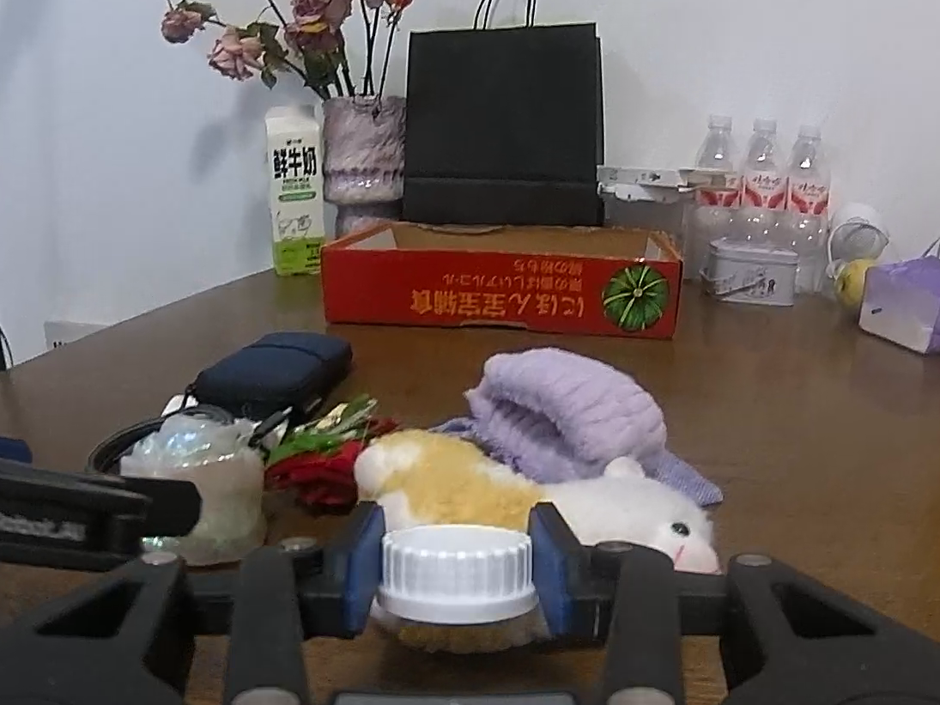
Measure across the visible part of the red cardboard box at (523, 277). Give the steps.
True size ~ 32.0 cm
Endpoints: (322, 267), (679, 285)
Size in pixels = sqrt((679 - 322)**2 + (285 - 267)**2) = 357 px
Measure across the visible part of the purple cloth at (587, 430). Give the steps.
True size ~ 13.2 cm
Endpoints: (482, 378), (721, 497)
Size in pixels = sqrt((721 - 482)**2 + (497 - 378)**2) = 267 px
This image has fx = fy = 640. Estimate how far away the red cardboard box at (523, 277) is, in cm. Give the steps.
Distance = focal length * true size / size in pixels = 640 * 32.0 / 357 = 57.4 cm
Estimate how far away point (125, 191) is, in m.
1.111
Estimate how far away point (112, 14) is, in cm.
100.2
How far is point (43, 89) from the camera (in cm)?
111.5
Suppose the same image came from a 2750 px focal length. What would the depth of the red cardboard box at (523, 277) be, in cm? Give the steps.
Distance = focal length * true size / size in pixels = 2750 * 32.0 / 357 = 246.5 cm
